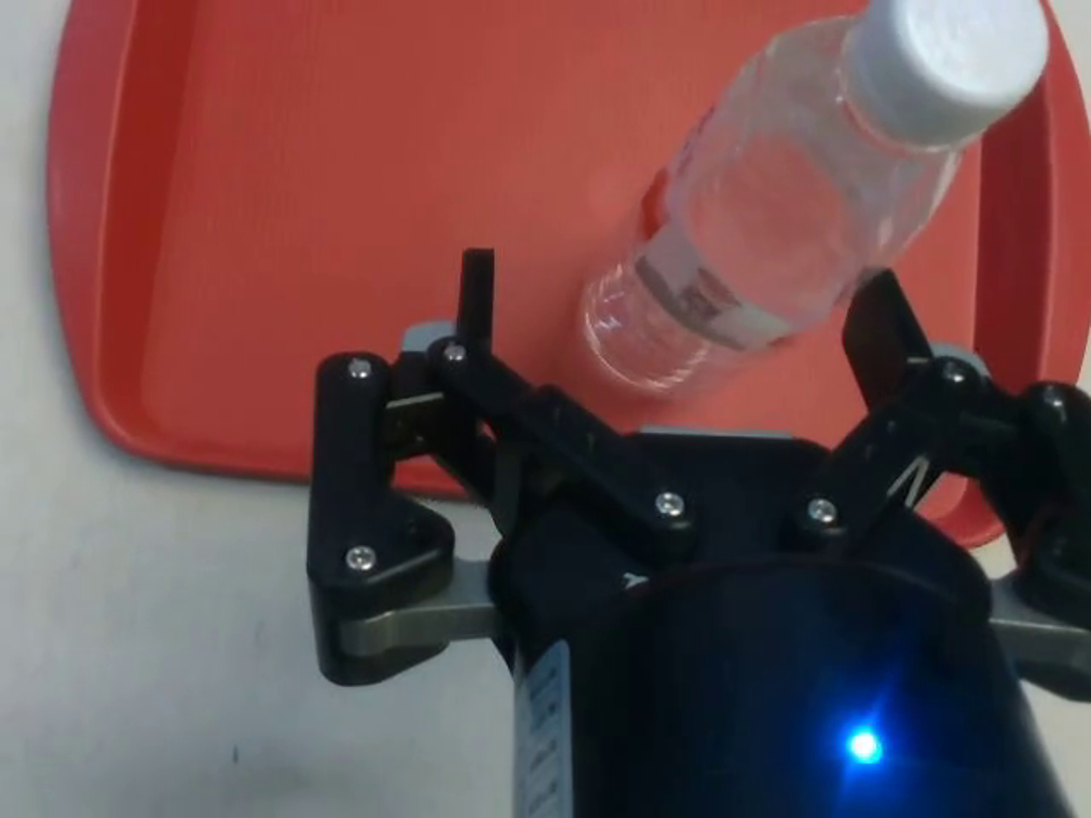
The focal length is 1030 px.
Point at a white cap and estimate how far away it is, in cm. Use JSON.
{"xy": [938, 69], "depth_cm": 16.2}
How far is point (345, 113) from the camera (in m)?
0.392
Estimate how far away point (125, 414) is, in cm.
35.6
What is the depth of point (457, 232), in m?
0.393
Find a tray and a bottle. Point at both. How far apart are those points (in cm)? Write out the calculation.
Tray: at (278, 171), depth ≈ 38.5 cm
Bottle: at (820, 162), depth ≈ 20.1 cm
Offset across the image ≈ 15.8 cm
Depth offset = 38.5 − 20.1 = 18.4 cm
Total distance = √(offset across the image² + depth offset²) = √(15.8² + 18.4²) = 24.3 cm
